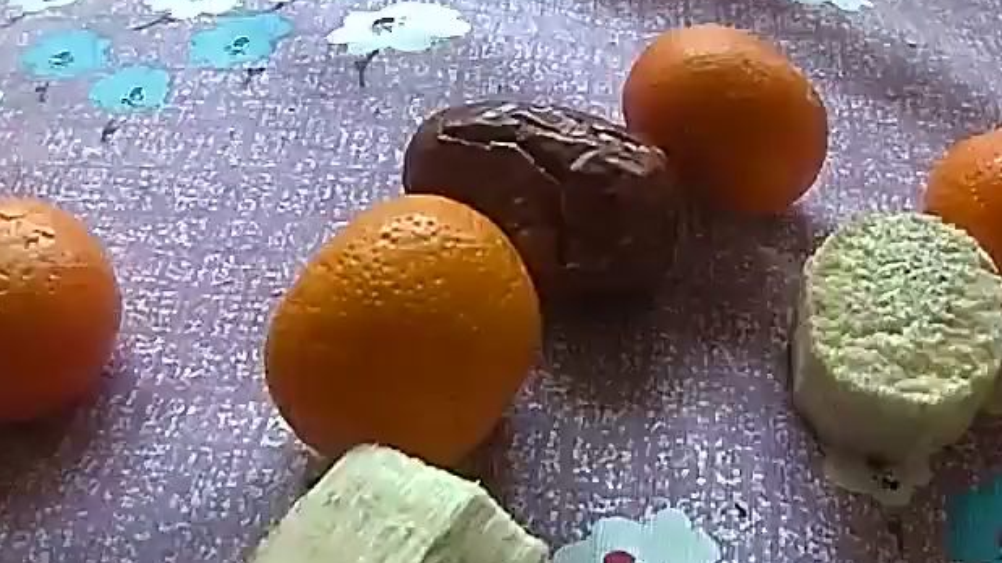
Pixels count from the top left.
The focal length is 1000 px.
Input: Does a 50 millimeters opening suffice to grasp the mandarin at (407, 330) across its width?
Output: yes
